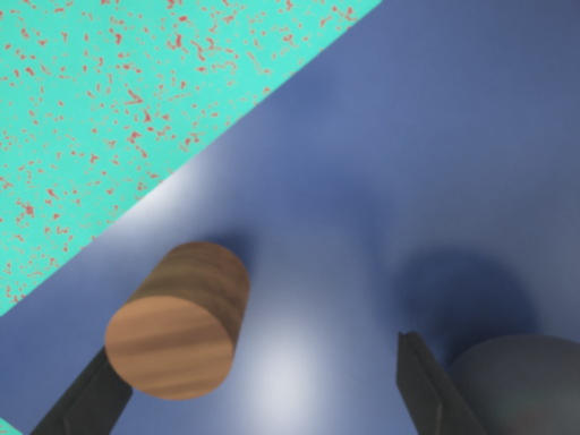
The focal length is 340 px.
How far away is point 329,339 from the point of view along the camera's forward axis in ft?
0.42

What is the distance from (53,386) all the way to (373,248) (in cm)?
14.0

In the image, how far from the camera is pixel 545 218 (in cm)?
10.9

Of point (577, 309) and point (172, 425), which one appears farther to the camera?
point (172, 425)

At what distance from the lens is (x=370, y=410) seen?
0.14 metres

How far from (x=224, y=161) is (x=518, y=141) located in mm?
89

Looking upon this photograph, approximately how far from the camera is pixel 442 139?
102 mm

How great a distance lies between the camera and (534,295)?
119mm

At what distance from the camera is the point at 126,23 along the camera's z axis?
94 millimetres

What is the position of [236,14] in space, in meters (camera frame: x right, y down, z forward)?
(-0.015, -0.056, 0.092)

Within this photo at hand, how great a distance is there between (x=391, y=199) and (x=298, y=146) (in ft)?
0.11

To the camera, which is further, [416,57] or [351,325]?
[351,325]

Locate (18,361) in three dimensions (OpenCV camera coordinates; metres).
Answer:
(-0.108, 0.057, 0.134)

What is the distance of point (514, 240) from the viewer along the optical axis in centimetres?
11.2

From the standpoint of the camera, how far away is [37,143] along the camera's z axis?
105 millimetres

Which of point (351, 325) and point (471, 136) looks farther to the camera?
point (351, 325)

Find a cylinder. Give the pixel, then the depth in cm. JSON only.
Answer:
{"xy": [181, 323], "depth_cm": 8.6}

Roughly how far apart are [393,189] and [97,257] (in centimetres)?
10.3
